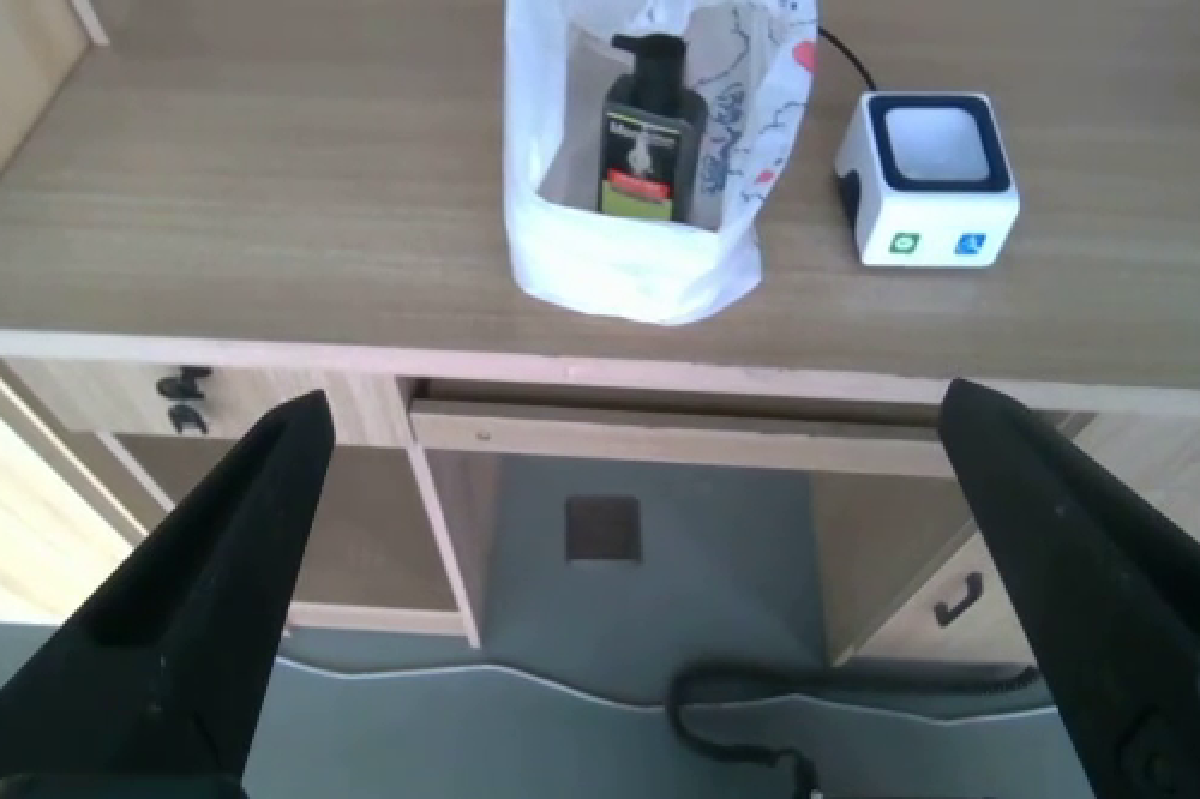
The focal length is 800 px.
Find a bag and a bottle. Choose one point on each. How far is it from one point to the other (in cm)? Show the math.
Bag: pixel (646, 272), depth ≈ 47.2 cm
Bottle: pixel (651, 109), depth ≈ 49.4 cm
Difference in the image plane ≈ 10.7 cm
Depth difference = 49.4 - 47.2 = 2.2 cm
Total distance = √(difference in the image plane² + depth difference²) = √(10.7² + 2.2²) = 10.9 cm
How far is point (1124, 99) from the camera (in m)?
0.68
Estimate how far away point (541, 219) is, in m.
0.45
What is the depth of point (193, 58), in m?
0.70
